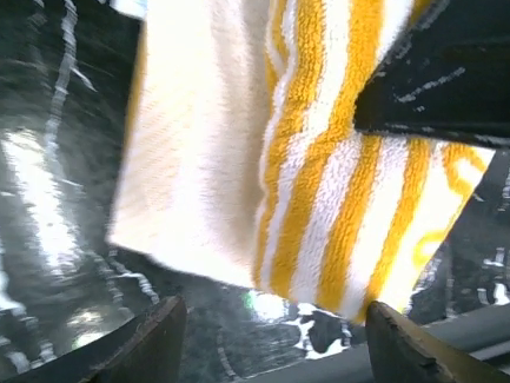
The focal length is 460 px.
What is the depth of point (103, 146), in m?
0.182
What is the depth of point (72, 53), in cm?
17.0
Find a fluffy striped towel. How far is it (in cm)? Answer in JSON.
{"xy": [298, 50], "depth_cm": 13.4}
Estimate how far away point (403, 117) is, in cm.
13.3
